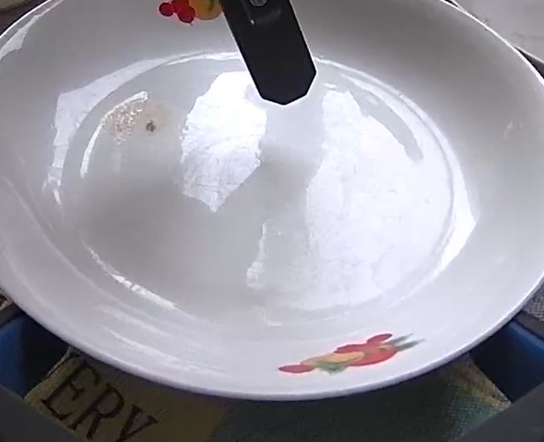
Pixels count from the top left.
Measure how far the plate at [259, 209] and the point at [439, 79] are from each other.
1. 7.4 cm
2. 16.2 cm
1. 7.4 cm
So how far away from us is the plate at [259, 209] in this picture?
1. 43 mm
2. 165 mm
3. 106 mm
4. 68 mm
2. 165 mm
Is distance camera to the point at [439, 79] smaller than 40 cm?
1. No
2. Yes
2. Yes
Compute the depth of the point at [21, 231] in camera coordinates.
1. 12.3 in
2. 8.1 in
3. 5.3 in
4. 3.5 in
3. 5.3 in
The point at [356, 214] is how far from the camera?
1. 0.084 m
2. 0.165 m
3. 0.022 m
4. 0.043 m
2. 0.165 m
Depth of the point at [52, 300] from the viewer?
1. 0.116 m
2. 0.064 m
1. 0.116 m
